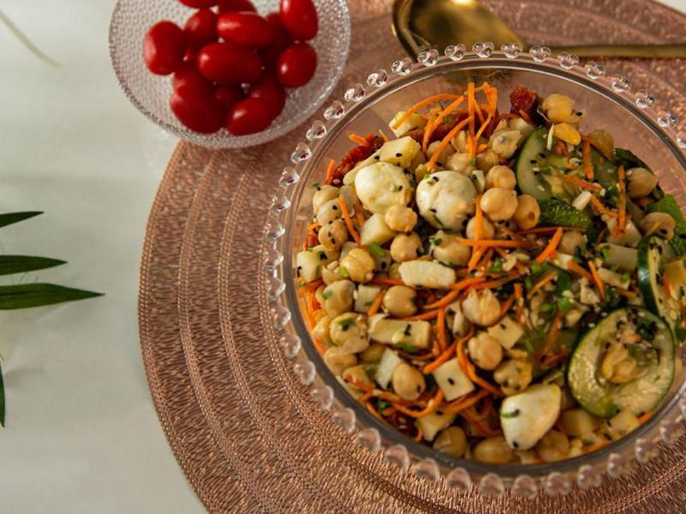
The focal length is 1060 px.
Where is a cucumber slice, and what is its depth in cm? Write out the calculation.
Position in the image: (631, 390)
Endpoints: (580, 404), (667, 326)
Apparent size = sqrt((667 - 580)**2 + (404 - 326)**2) = 117 px
True size ~ 3.6 cm
Depth = focal length * true size / apparent size = 1060 * 3.6 / 117 = 32.6 cm
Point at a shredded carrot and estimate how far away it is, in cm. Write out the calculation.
Position in the image: (622, 202)
Endpoints: (621, 235), (622, 165)
Apparent size = sqrt((622 - 621)**2 + (235 - 165)**2) = 70 px
True size ~ 2.3 cm
Depth = focal length * true size / apparent size = 1060 * 2.3 / 70 = 34.8 cm
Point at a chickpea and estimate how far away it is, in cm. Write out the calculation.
Position in the image: (494, 451)
Endpoints: (472, 451), (514, 452)
Apparent size = sqrt((514 - 472)**2 + (452 - 451)**2) = 42 px
True size ~ 1.3 cm
Depth = focal length * true size / apparent size = 1060 * 1.3 / 42 = 32.8 cm
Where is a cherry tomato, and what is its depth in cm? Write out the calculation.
Position in the image: (228, 63)
Endpoints: (195, 57), (261, 69)
Apparent size = sqrt((261 - 195)**2 + (69 - 57)**2) = 67 px
True size ~ 2.7 cm
Depth = focal length * true size / apparent size = 1060 * 2.7 / 67 = 42.7 cm
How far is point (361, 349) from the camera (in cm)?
34.1
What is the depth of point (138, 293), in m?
0.430
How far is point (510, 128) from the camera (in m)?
0.365
